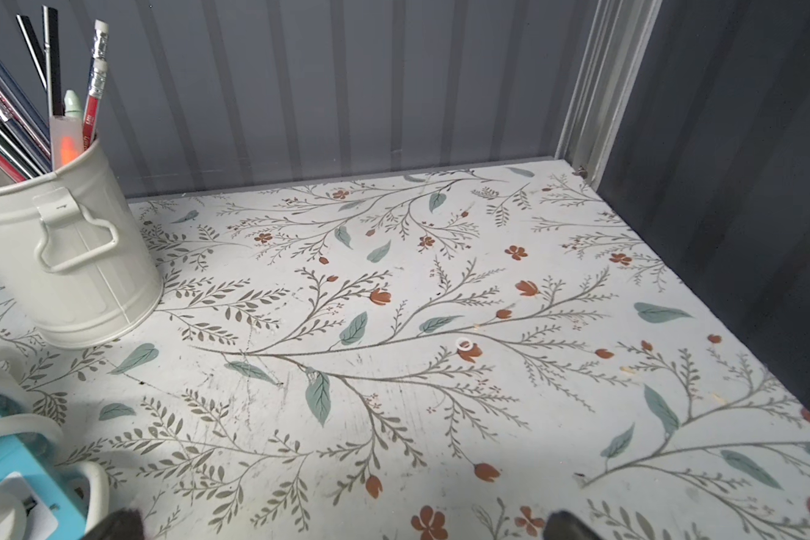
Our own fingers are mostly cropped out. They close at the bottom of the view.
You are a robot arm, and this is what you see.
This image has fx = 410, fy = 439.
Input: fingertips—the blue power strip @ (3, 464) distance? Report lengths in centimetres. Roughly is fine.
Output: about 17 centimetres
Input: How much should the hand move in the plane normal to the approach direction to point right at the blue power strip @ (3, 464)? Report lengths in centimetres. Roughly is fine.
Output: left by 15 centimetres; down by 5 centimetres
